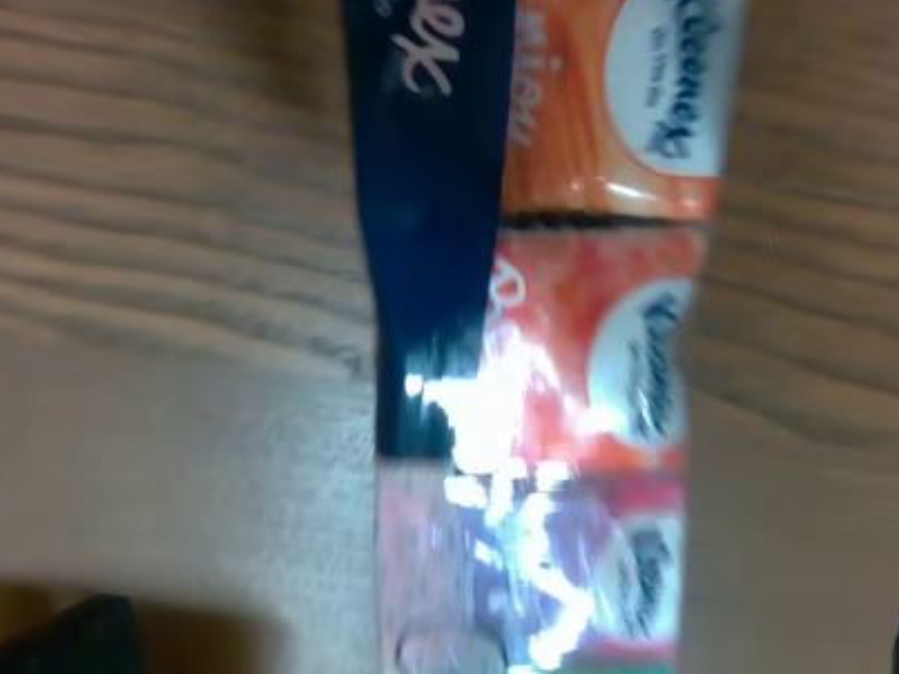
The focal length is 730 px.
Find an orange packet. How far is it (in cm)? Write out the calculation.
Pixel: (627, 43)
Edges: (514, 89), (726, 104)
Span in the image = √((726 - 514)² + (104 - 89)²) = 213 px
Real span ≈ 3.9 cm
Depth = focal length × real span / span in the image = 730 × 3.9 / 213 = 13.4 cm
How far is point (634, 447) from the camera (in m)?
0.151
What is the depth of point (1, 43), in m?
0.172
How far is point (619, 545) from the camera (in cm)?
16.3
